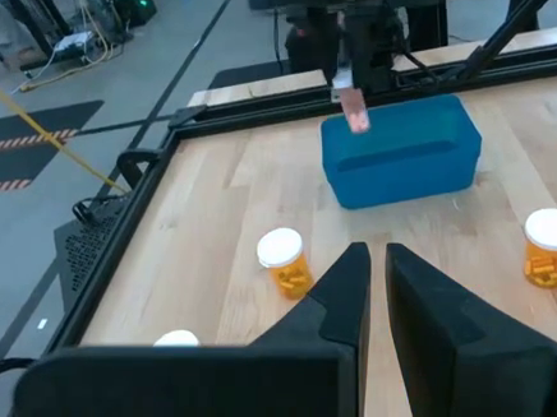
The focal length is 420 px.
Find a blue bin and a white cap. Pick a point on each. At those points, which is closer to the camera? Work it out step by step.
Blue bin: pixel (406, 161), depth ≈ 46.7 cm
White cap: pixel (555, 231), depth ≈ 35.6 cm
Depths: 35.6 < 46.7
Closer to the camera: white cap
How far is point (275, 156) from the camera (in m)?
0.638
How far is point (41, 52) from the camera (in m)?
3.917
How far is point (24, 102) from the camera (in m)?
3.404
